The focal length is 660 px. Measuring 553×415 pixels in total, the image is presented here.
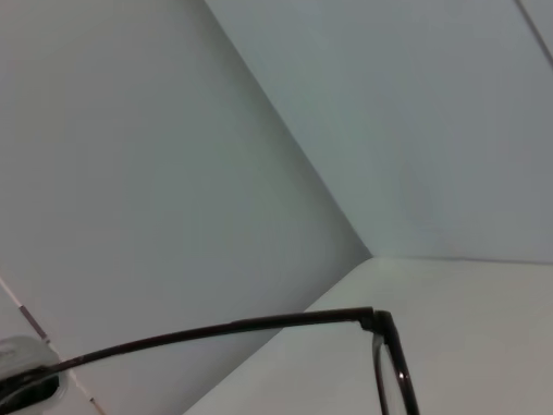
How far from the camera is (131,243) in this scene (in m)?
0.74

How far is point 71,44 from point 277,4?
227mm

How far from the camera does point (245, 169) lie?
806mm

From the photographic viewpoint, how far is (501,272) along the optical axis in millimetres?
663

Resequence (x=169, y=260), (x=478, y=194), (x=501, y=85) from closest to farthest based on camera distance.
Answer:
(x=501, y=85) < (x=478, y=194) < (x=169, y=260)

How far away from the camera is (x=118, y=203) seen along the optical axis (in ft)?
2.40

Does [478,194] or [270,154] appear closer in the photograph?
[478,194]

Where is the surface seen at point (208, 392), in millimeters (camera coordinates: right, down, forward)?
(-81, 221, 792)

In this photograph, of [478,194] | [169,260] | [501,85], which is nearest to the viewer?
[501,85]

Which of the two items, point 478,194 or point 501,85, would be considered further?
point 478,194

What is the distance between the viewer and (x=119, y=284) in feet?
2.41

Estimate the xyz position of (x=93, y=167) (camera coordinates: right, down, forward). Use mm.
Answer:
(-202, -44, 721)

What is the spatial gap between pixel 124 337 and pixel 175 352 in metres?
0.06

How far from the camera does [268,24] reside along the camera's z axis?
0.73m

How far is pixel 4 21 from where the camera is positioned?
68.3 cm

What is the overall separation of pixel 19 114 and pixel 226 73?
0.24 m

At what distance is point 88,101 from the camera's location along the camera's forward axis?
71.9cm

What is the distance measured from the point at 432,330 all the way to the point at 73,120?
0.43m

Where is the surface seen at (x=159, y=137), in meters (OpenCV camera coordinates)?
(-0.135, -0.080, 0.755)

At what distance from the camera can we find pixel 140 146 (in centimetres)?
74.5

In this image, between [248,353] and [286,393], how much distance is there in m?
0.13

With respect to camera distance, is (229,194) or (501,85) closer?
(501,85)

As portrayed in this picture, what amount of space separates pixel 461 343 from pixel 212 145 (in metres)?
0.36
